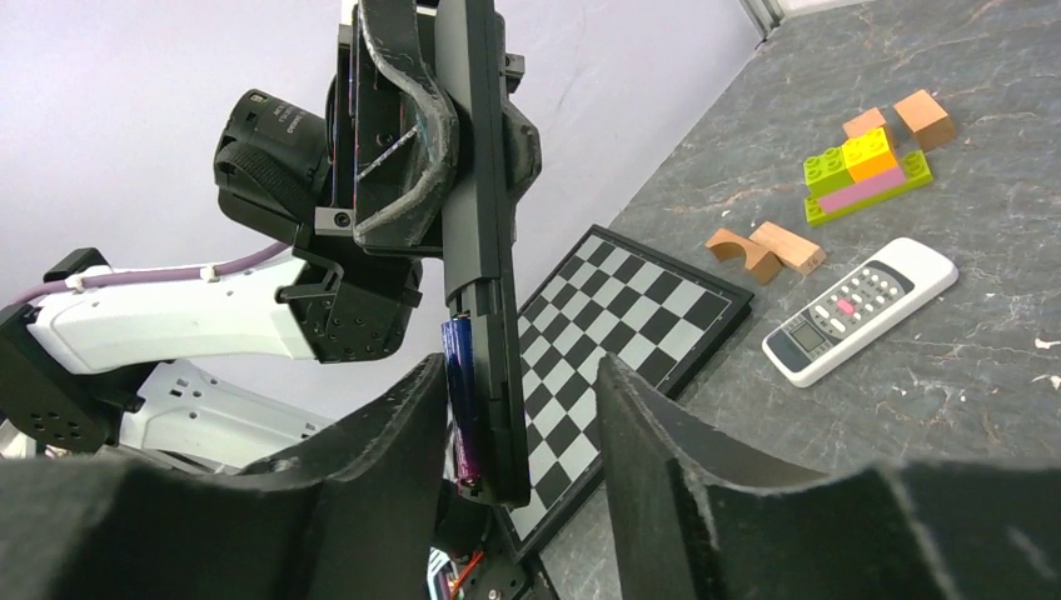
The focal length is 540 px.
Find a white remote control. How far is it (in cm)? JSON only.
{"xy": [907, 274], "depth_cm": 37.8}
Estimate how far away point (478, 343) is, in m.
0.136
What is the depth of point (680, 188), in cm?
68.2
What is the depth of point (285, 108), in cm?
27.8
